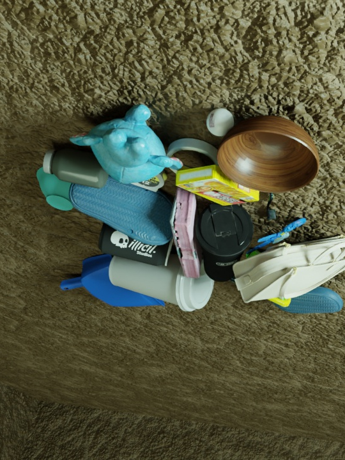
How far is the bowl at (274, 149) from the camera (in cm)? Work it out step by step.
Edges: (217, 153), (318, 154)
Physical size parallel to the image plane ≈ 14.9 cm
Size in pixels = √((318 - 217)² + (154 - 153)²) = 101 px
Focal length ≈ 590 px
Depth = focal length · physical size / size in pixels = 590 · 14.9 / 101 = 87.0 cm
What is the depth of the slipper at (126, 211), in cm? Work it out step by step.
Edges: (68, 194), (170, 223)
Physical size parallel to the image plane ≈ 19.8 cm
Size in pixels = √((170 - 68)² + (223 - 194)²) = 106 px
Depth = focal length · physical size / size in pixels = 590 · 19.8 / 106 = 110.2 cm
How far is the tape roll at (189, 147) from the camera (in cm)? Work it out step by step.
Edges: (169, 145), (217, 153)
Physical size parallel to the image plane ≈ 8.1 cm
Size in pixels = √((217 - 169)² + (153 - 145)²) = 49 px
Depth = focal length · physical size / size in pixels = 590 · 8.1 / 49 = 97.5 cm
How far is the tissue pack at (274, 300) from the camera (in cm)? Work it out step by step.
Edges: (251, 248), (282, 306)
Physical size parallel to the image plane ≈ 14.0 cm
Size in pixels = √((282 - 251)² + (306 - 248)²) = 66 px
Depth = focal length · physical size / size in pixels = 590 · 14.0 / 66 = 125.2 cm
